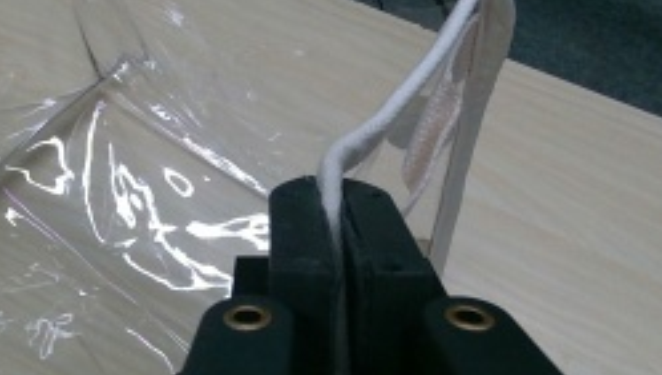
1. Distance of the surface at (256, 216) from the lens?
It's about 33.1 centimetres away.
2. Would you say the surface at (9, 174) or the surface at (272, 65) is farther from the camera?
The farther one is the surface at (272, 65).
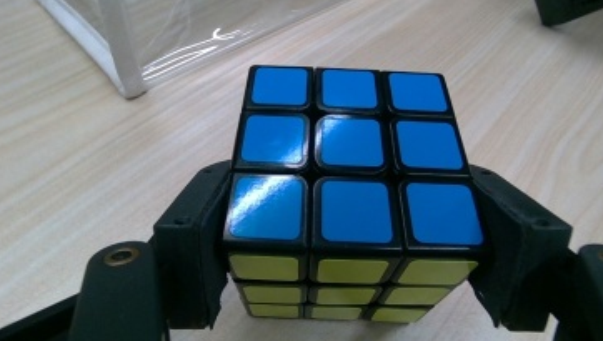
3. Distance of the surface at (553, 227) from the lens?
It's about 6.0 centimetres away.
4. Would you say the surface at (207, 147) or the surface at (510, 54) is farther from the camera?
The farther one is the surface at (510, 54).
